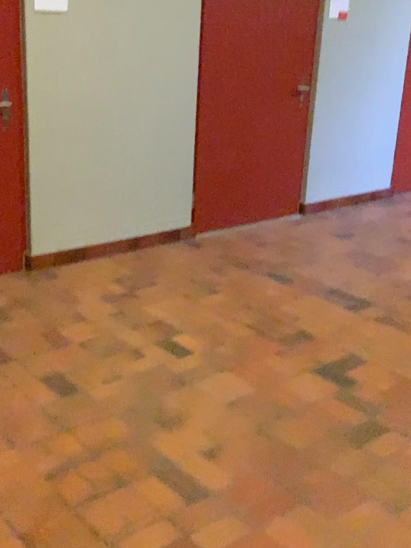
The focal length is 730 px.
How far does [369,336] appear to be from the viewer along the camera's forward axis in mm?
3713

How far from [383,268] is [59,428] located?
8.15 feet

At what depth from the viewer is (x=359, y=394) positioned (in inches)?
126

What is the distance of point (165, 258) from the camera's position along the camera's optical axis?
15.0ft

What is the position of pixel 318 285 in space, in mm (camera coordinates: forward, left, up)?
(4252, -649, -63)

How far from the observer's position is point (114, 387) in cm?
305

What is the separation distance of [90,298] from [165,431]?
4.55ft

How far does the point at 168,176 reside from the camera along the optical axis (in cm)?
486

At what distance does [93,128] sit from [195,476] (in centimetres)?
251

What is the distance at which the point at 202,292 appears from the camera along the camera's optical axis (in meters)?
4.11

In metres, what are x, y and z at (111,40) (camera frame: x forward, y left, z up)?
(4.25, 0.56, 1.40)

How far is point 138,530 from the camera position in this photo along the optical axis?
2.24 m

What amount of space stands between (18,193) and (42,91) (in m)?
0.61

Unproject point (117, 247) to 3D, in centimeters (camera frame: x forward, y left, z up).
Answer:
(470, 57, 17)

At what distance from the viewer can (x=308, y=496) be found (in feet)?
8.11

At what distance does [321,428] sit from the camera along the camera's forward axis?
2.90m
